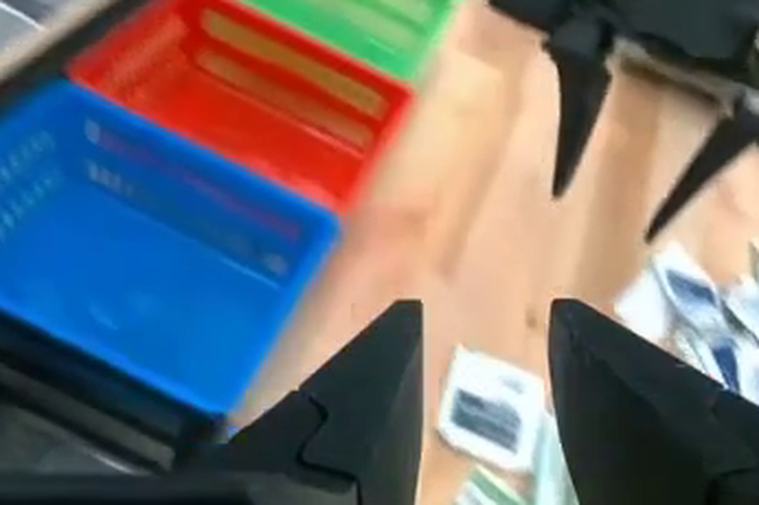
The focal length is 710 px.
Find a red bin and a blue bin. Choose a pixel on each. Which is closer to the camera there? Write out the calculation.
Red bin: at (209, 66), depth ≈ 44.2 cm
Blue bin: at (93, 225), depth ≈ 35.7 cm
Compare the depths: 35.7 < 44.2
Closer to the camera: blue bin
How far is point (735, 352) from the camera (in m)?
0.43
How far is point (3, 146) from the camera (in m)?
0.31
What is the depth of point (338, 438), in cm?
6.4
